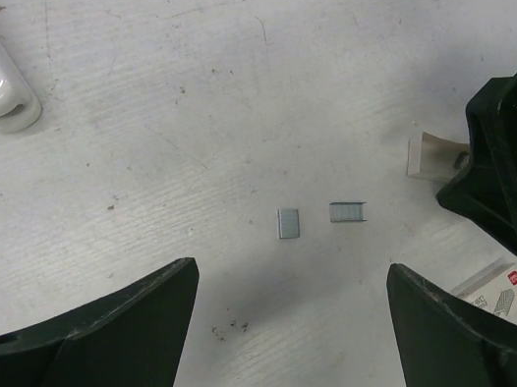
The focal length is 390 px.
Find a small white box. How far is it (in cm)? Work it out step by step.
Pixel: (498, 290)
Endpoints: (480, 273), (509, 316)
Span in the image = sqrt((509 - 480)^2 + (316 - 273)^2) = 52 px
Real span: about 3.6 cm
Depth = focal length * real span / span in the image = 390 * 3.6 / 52 = 27.0 cm
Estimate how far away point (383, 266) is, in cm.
26.6
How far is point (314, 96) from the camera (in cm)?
26.3
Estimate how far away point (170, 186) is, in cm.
23.7
